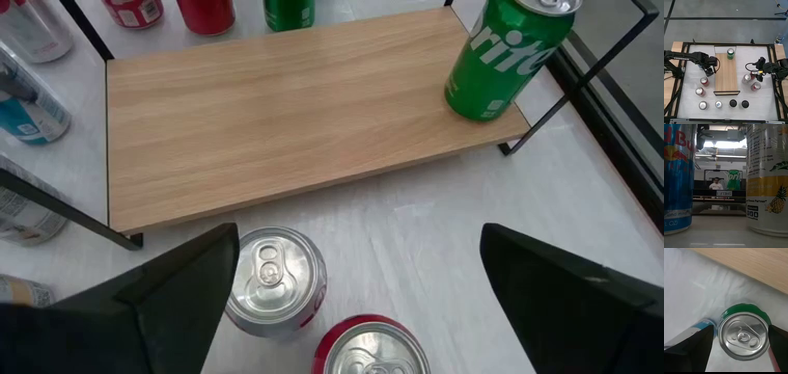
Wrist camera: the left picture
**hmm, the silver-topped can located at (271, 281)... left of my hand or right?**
left

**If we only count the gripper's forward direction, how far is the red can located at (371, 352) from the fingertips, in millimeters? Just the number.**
38

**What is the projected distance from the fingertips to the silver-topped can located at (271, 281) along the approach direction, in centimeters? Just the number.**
5.9

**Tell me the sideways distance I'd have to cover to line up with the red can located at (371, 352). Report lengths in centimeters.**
right by 1.2

